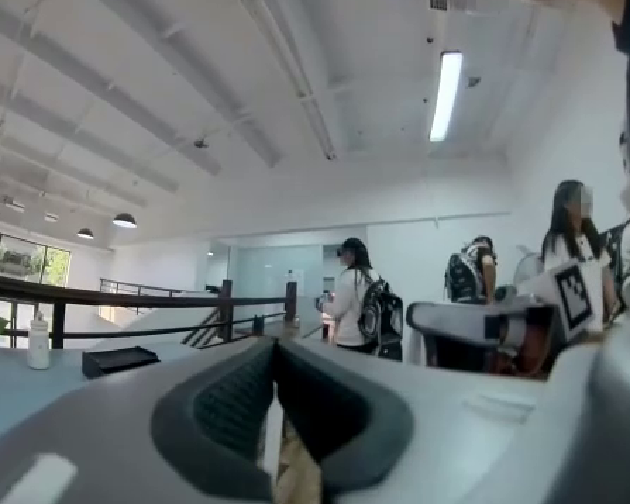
[request] The surface at [419, 186] is how far from the camera? I need it in feet.
[reply] 11 feet.
[request] depth check: the surface at [348, 154] vs the box at [119, 361], which is farther
[reply] The surface at [348, 154] is farther.
[request] What's the depth to the surface at [267, 300]? I need it in feet.
[reply] 9 feet.
